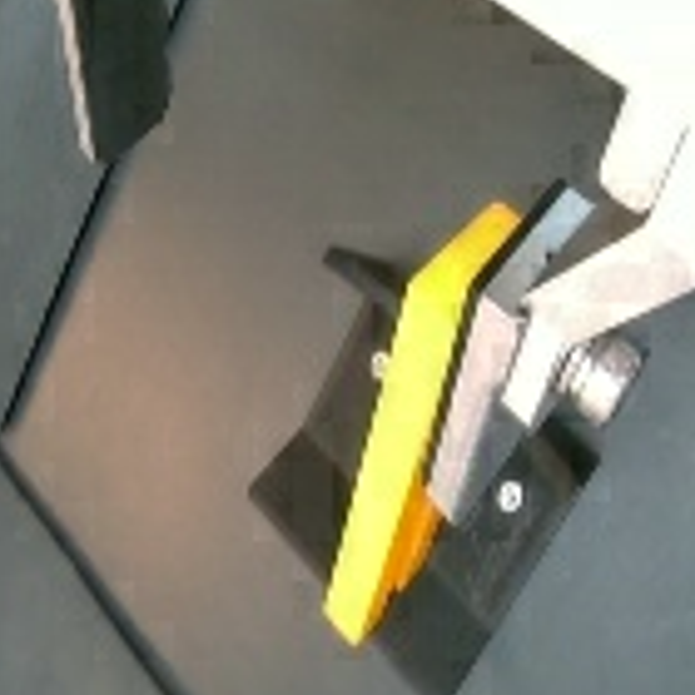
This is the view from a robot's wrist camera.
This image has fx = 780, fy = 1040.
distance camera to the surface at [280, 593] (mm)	413
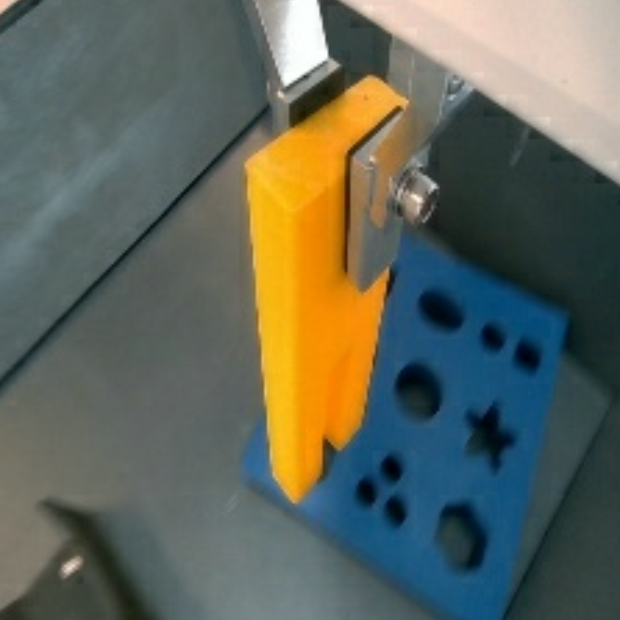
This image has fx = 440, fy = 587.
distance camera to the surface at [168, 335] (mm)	488
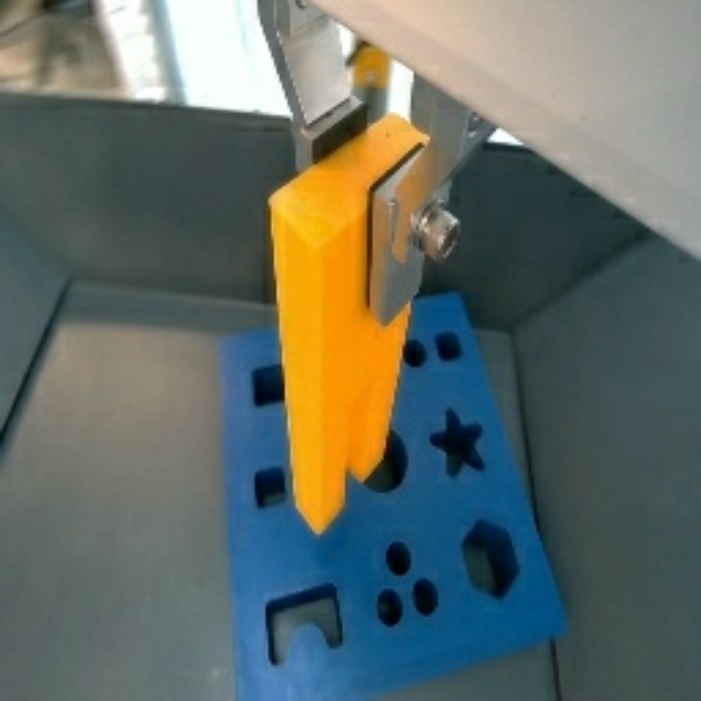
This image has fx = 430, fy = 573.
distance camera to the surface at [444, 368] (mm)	379
